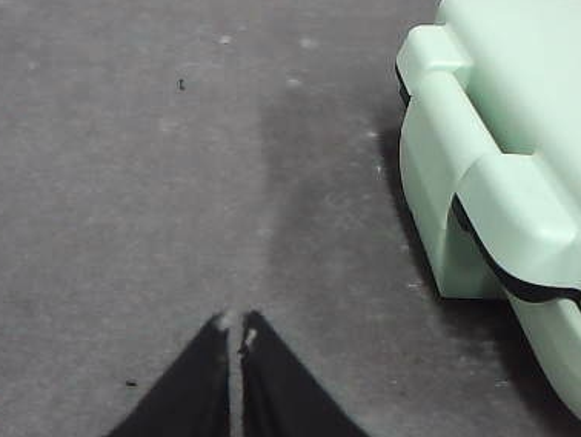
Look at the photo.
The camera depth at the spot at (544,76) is 30 centimeters.
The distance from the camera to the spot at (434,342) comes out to 29 centimeters.
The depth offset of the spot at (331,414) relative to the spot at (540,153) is -17 centimeters.
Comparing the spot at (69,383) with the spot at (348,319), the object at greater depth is the spot at (348,319).
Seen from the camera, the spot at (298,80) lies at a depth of 48 centimeters.
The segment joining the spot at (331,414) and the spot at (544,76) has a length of 25 centimeters.
